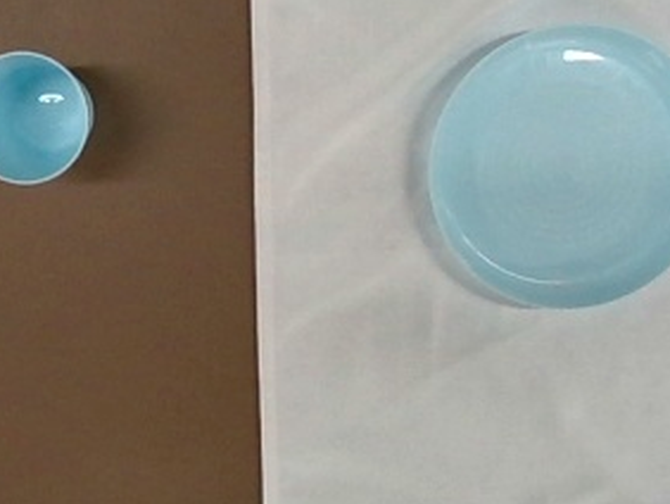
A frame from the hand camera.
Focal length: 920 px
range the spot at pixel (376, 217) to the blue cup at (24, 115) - 24cm.
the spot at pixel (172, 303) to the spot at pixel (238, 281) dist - 5cm.
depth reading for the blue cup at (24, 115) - 58cm.
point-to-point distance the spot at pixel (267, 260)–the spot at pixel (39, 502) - 24cm.
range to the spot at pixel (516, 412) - 66cm.
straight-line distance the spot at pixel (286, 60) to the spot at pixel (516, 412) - 29cm.
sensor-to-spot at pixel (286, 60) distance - 60cm.
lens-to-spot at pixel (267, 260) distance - 62cm.
